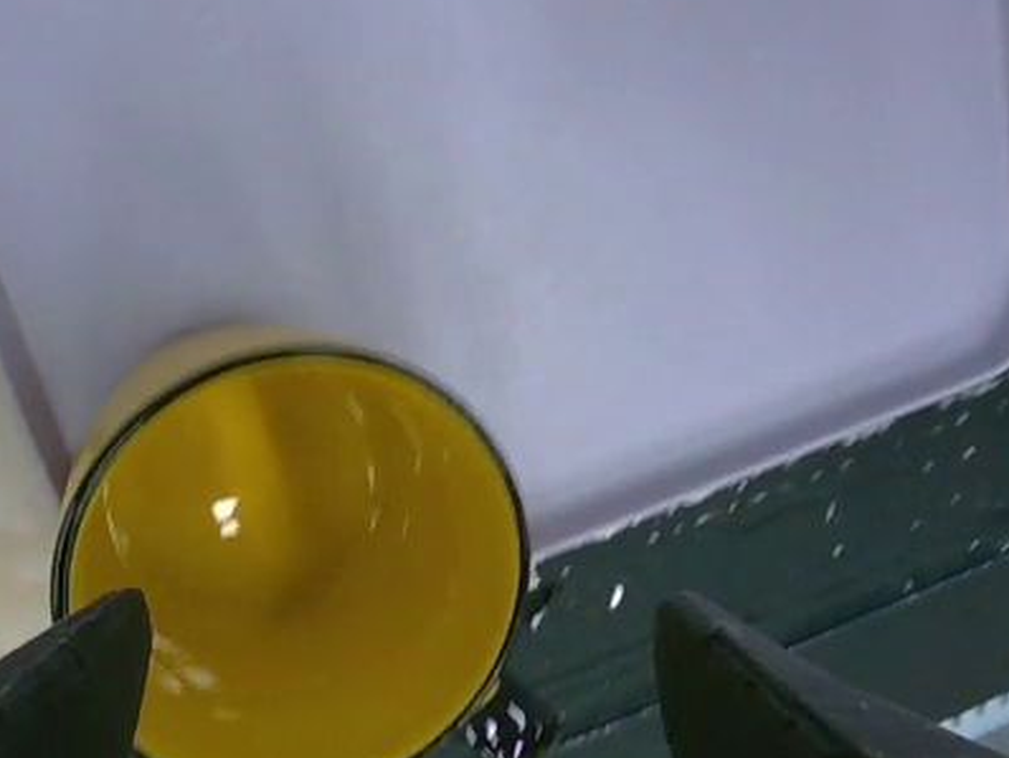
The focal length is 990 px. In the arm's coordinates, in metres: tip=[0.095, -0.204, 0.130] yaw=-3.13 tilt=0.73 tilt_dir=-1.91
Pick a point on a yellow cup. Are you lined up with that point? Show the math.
Yellow cup: at (313, 513)
Where the gripper would land if it went straight down: (279, 483)
Offset right in the picture ≈ 0.008 m
Offset up in the picture ≈ -0.008 m
Picture right, in the arm's axes = (cos(yaw), sin(yaw)) = (cos(-3.13), sin(-3.13)) = (-1.000, -0.012)
Picture up, in the arm's axes = (-sin(yaw), cos(yaw)) = (0.012, -1.000)
Move = offset right * picture right + offset up * picture up = 0.008 * (-1.000, -0.012) + (-0.008) * (0.012, -1.000) = (-0.008, 0.008) m
Goal = tip + move = (0.095, -0.204) + (-0.008, 0.008) = (0.087, -0.196) m
Length of the move = sqrt((-0.008)^2 + 0.008^2) = 0.011 m
Lined up (within 0.02 m)? 0.011 < 0.02, so yes
